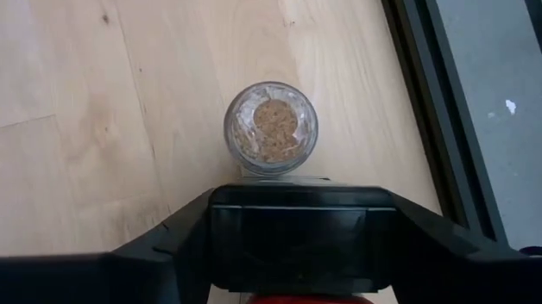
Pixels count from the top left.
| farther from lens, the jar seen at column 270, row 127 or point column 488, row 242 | The jar seen at column 270, row 127 |
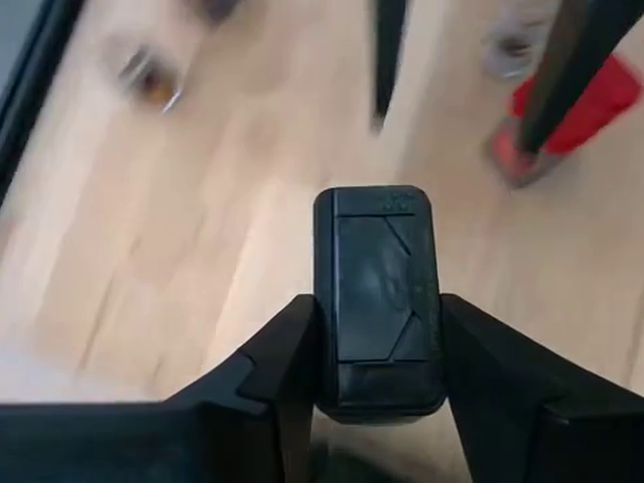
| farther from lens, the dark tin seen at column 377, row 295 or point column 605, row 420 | The dark tin seen at column 377, row 295 |
